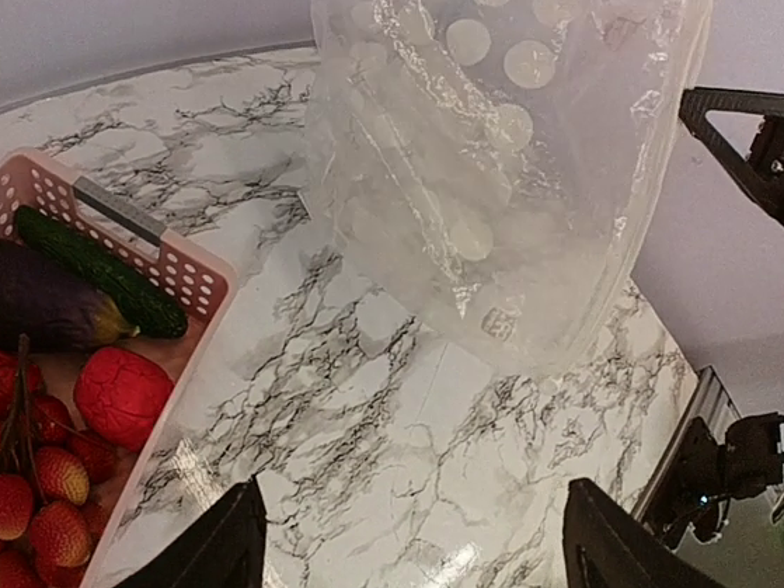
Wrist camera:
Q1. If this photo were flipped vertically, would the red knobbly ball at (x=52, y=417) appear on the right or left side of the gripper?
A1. left

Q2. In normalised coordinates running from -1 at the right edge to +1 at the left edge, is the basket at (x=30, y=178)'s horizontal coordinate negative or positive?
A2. positive

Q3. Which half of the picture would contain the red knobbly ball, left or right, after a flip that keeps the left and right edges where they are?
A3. left

